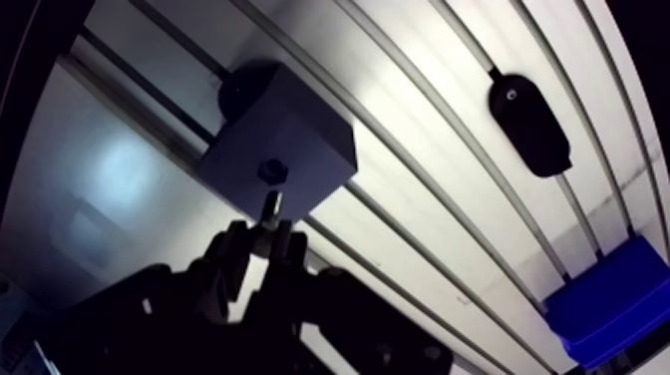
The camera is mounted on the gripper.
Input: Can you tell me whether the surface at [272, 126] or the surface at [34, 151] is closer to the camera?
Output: The surface at [272, 126]
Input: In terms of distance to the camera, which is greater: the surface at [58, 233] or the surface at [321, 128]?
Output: The surface at [58, 233]
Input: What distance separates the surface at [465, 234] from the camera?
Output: 348 mm
